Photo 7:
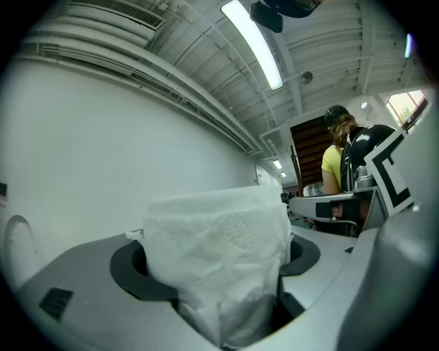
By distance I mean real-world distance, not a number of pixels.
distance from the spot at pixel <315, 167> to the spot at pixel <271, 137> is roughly 1.71 m
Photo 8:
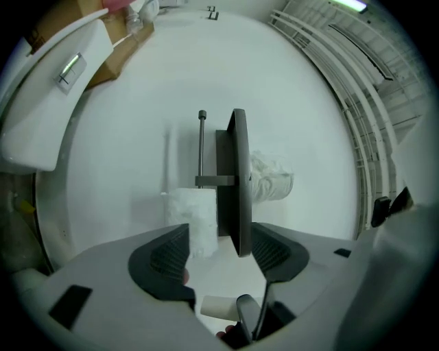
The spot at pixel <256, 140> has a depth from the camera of 0.31 m.
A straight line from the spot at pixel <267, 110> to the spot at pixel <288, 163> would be 0.28 m long.
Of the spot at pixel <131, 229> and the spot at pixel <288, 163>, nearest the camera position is the spot at pixel <288, 163>.
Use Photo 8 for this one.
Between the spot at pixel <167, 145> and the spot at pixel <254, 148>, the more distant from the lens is the spot at pixel <254, 148>.
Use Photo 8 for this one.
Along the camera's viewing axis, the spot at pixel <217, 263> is 0.24 m out.
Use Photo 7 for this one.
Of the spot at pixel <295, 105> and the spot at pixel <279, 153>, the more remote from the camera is the spot at pixel <279, 153>.
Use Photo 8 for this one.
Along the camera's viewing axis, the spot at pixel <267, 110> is 0.34 m out.
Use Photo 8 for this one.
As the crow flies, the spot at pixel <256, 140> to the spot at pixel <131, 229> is 0.45 m.
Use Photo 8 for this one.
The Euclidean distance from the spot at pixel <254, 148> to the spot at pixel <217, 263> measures 0.35 m.
